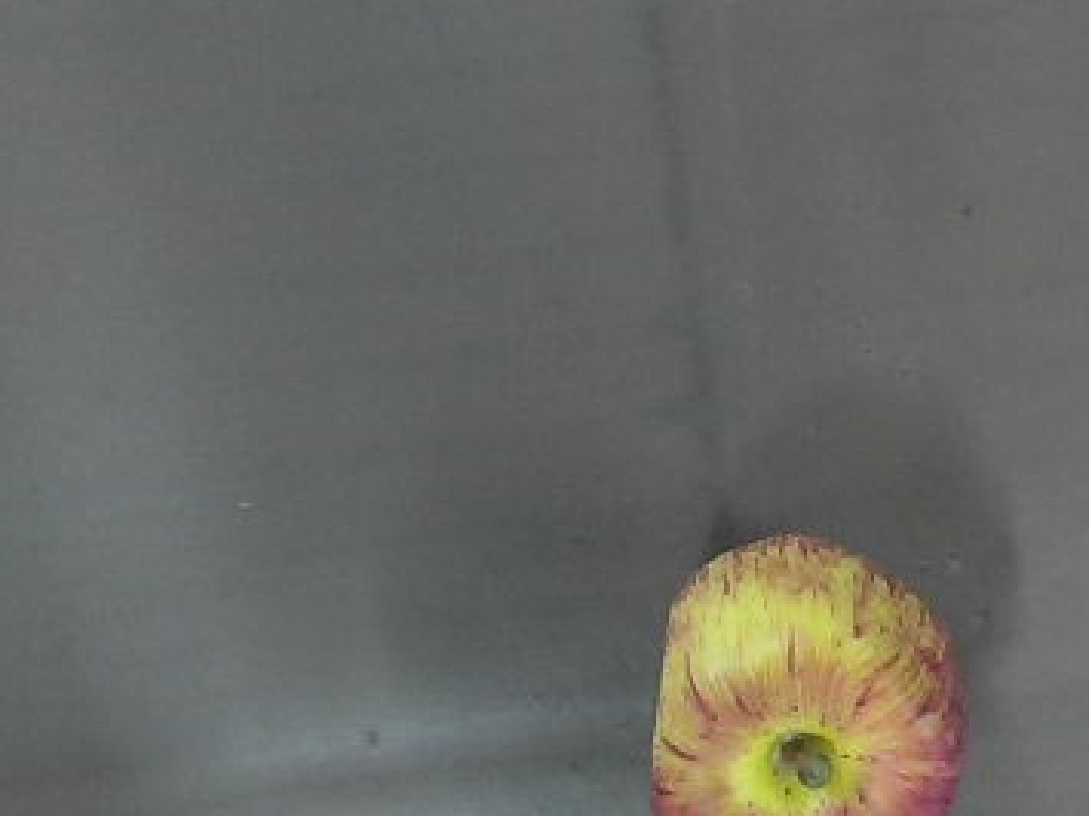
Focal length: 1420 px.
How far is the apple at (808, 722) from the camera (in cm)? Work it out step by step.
Real span ≈ 5.9 cm
Opposite edges: (661, 705), (965, 741)
Span in pixels = √((965 − 661)² + (741 − 705)²) = 306 px
Depth = focal length × real span ÷ span in pixels = 1420 × 5.9 ÷ 306 = 27.4 cm
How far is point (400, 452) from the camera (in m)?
0.322
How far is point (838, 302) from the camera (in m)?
0.316
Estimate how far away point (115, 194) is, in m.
0.314
